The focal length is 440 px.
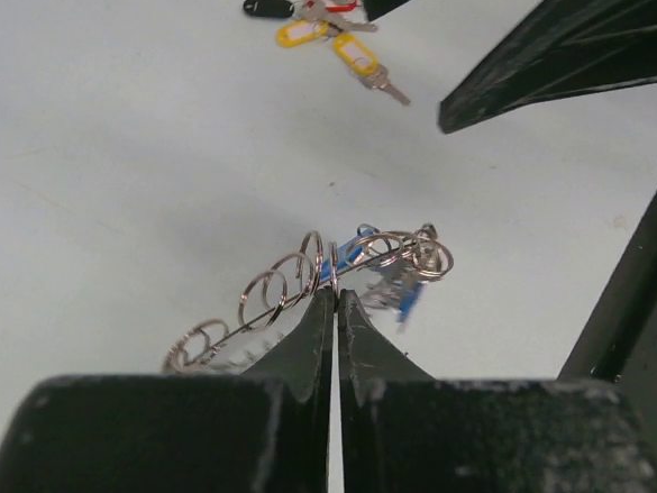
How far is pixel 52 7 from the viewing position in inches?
16.43

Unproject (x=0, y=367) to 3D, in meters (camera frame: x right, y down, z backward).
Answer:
(-0.268, 0.099, -0.363)

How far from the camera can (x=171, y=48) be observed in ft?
1.347

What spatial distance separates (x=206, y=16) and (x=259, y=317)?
11.31 inches

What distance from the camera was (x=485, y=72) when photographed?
119 millimetres

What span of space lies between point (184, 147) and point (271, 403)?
0.391 m

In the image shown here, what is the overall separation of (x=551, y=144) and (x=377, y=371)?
1.260ft

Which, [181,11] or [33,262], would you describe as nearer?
[33,262]

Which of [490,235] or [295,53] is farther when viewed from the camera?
[295,53]

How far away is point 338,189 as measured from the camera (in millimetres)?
386

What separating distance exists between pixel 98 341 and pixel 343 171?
251mm

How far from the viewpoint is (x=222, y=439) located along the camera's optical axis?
3.2 centimetres

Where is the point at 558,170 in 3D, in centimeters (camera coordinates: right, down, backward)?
(20.8, -6.9, -38.8)

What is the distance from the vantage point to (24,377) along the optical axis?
1.185 ft

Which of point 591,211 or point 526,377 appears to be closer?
point 526,377

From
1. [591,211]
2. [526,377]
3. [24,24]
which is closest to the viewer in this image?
[526,377]

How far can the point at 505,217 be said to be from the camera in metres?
0.381

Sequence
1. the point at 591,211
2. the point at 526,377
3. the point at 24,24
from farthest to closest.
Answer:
1. the point at 24,24
2. the point at 591,211
3. the point at 526,377

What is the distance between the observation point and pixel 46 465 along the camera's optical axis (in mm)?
31

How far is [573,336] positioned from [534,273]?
62 mm

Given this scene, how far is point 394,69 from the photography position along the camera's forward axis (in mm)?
406

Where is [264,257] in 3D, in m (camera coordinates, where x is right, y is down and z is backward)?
(-0.054, 0.010, -0.376)

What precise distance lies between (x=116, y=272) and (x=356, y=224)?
0.209 m
